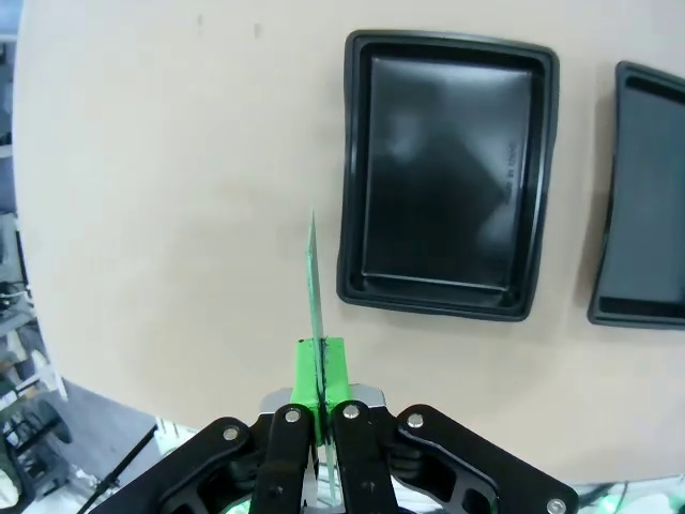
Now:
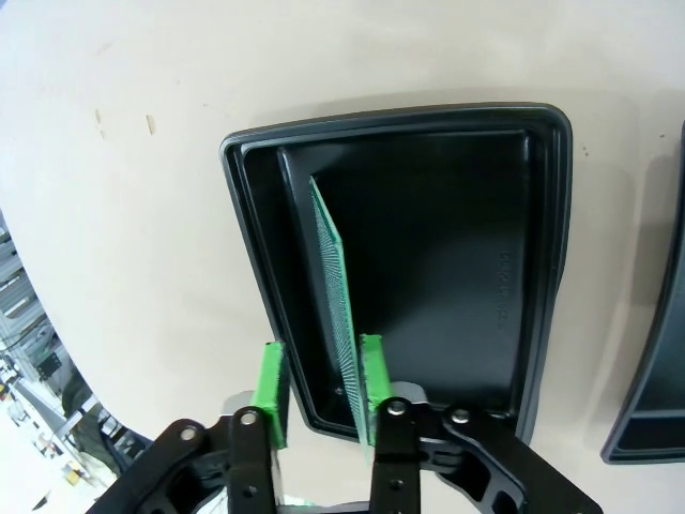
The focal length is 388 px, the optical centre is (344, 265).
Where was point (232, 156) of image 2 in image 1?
[355, 45]
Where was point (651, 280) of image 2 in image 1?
[602, 176]
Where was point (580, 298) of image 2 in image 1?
[558, 184]
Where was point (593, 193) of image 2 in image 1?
[564, 113]
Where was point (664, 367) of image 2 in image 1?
[619, 249]
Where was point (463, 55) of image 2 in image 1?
[497, 27]
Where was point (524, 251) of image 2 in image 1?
[524, 143]
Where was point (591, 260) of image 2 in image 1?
[564, 157]
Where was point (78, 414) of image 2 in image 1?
out of view
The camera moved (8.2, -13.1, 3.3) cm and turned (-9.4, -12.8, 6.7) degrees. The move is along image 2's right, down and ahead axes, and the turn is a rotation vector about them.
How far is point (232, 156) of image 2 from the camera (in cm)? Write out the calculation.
Match in image 1: (355, 45)
Lens distortion: too large to triangulate
Depth by eye ≈ 15.7 cm
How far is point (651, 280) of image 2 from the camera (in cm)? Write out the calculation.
Match in image 1: (602, 176)
Lens distortion: too large to triangulate
Depth by eye ≈ 14.1 cm
